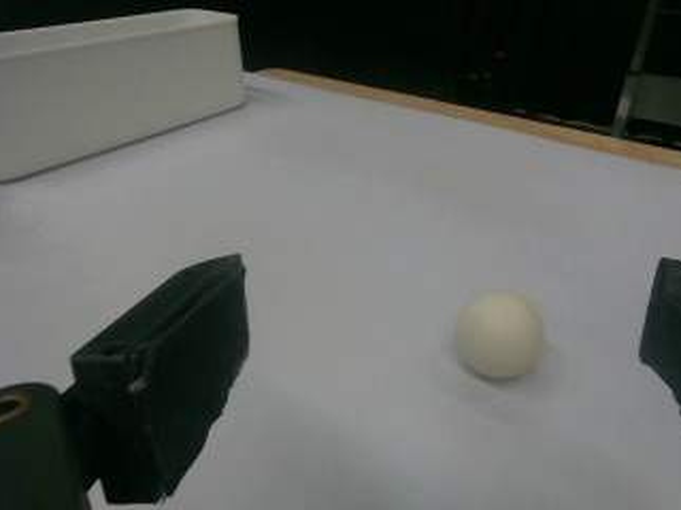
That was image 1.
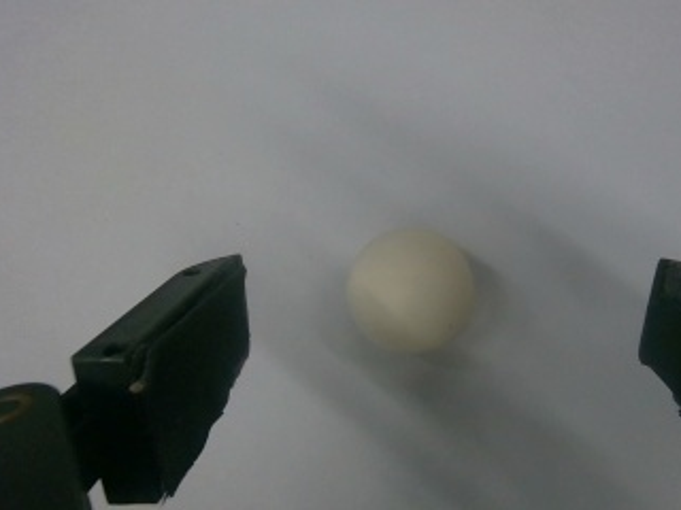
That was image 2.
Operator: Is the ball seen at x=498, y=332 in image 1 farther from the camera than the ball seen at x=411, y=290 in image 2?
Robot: yes
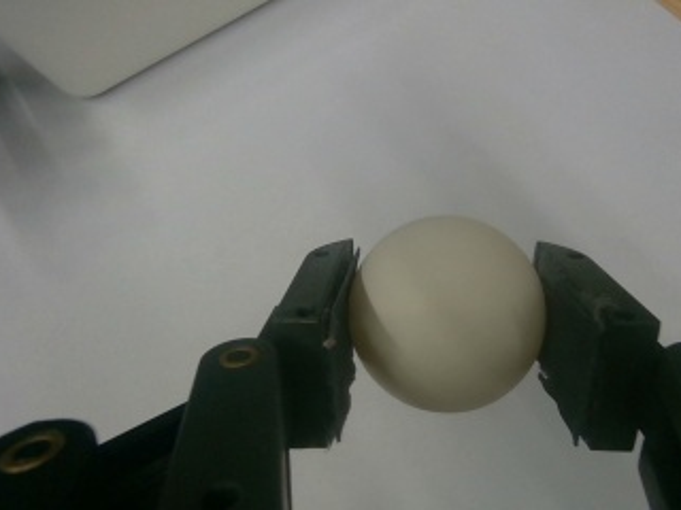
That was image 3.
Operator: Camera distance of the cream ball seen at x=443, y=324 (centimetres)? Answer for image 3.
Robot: about 8.4 cm
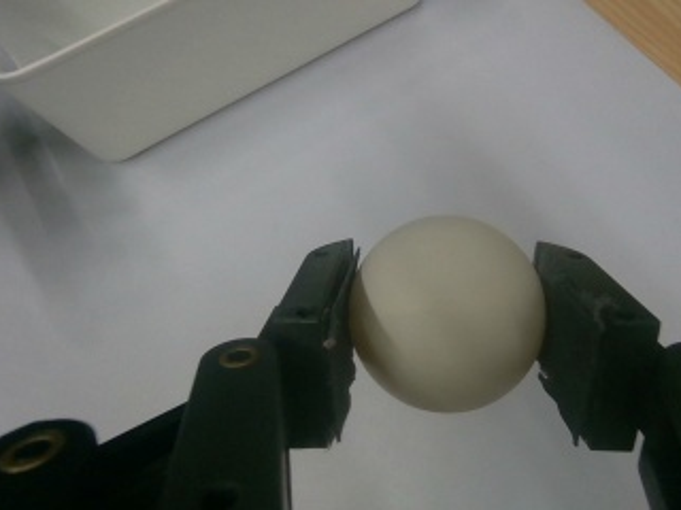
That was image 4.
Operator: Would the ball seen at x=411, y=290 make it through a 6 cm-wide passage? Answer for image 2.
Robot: yes
